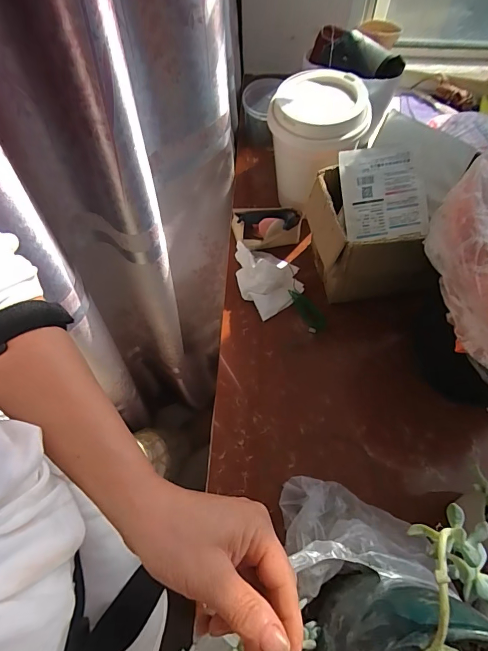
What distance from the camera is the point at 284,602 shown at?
22.8 centimetres

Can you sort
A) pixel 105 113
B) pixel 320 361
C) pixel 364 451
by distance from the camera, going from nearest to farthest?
pixel 105 113
pixel 364 451
pixel 320 361

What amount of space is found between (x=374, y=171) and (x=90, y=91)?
363 millimetres

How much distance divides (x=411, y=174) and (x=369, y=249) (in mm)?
145

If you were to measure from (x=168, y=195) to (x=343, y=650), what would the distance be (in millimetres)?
608

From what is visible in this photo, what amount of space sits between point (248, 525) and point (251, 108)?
2.332 feet

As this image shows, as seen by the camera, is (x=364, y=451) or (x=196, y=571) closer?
(x=196, y=571)

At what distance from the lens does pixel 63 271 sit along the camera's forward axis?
1.486 ft

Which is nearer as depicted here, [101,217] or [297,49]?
[101,217]

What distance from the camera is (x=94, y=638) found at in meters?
0.27

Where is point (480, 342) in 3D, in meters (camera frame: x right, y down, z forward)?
(0.206, 0.015, 0.331)

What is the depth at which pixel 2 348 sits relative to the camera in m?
0.26

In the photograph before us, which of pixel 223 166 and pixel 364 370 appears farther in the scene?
pixel 223 166

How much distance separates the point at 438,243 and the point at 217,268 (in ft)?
1.56

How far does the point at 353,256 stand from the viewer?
48.4cm

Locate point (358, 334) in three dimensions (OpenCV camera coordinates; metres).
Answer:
(0.175, 0.013, 0.581)

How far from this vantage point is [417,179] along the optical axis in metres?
0.52

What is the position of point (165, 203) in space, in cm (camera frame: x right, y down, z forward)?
(-13.2, -20.5, 64.1)

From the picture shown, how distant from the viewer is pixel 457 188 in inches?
14.16

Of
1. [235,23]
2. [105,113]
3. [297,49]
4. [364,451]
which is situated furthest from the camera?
[297,49]

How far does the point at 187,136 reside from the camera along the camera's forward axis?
1.857 feet

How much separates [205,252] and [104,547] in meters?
0.56

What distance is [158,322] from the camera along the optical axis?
68.3cm
